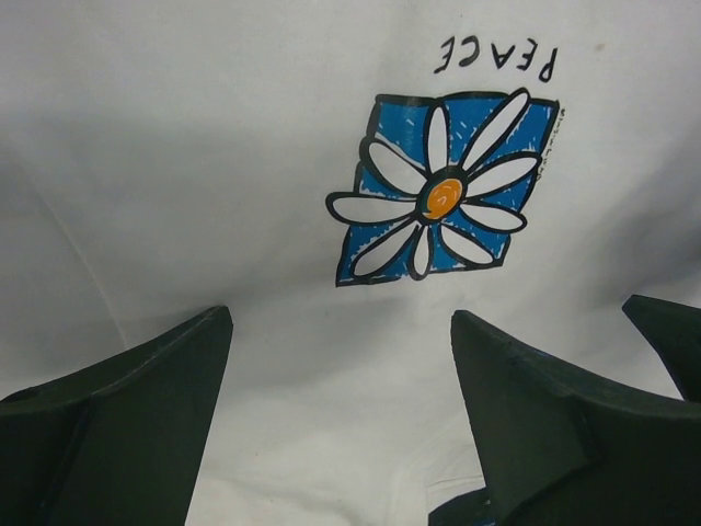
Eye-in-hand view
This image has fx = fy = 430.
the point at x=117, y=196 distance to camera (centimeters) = 11
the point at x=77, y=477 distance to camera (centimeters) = 7
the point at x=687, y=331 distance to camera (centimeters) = 20
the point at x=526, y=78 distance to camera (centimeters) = 14
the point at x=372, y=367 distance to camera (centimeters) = 19
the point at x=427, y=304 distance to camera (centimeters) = 18
